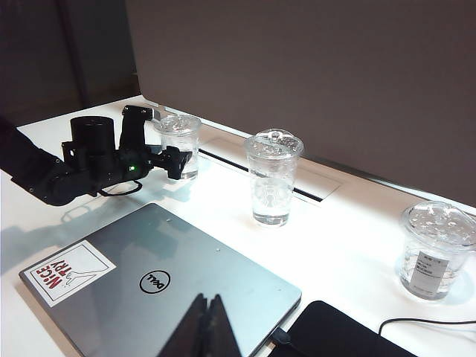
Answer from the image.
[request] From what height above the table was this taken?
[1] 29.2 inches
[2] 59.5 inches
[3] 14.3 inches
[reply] 3
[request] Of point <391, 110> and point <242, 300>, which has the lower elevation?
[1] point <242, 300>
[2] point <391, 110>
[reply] 1
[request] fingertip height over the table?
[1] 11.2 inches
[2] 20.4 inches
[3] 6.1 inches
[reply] 1
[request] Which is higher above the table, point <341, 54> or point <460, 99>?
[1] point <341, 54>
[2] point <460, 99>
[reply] 1
